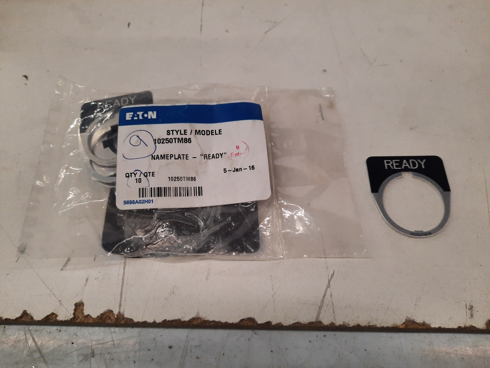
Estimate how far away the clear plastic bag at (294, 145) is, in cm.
18.3
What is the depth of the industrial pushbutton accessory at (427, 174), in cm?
17.7
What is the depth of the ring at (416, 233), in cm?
17.5
